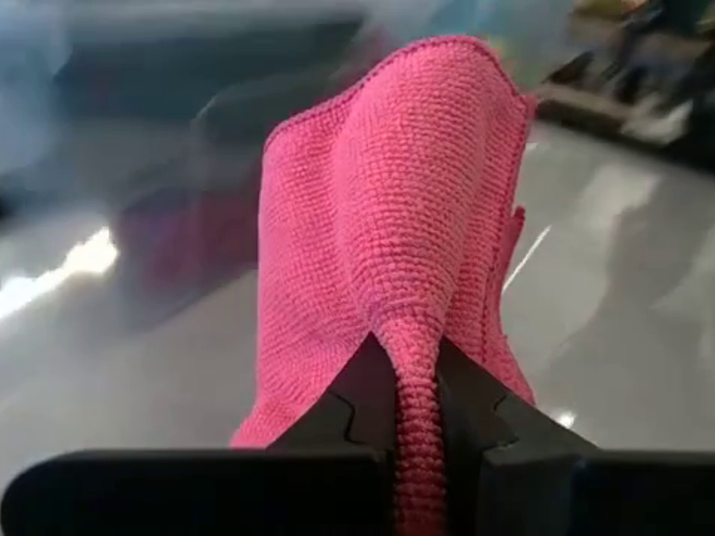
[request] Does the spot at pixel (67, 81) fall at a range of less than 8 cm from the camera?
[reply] No.
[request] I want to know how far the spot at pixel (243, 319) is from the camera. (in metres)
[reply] 0.264 m.
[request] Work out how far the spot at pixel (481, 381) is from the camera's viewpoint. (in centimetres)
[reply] 7.8 cm.
